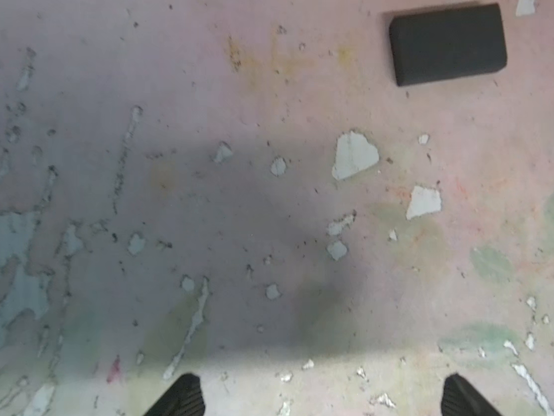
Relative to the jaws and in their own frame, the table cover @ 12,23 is 121 millimetres left, 81 millimetres up and 79 millimetres forward.
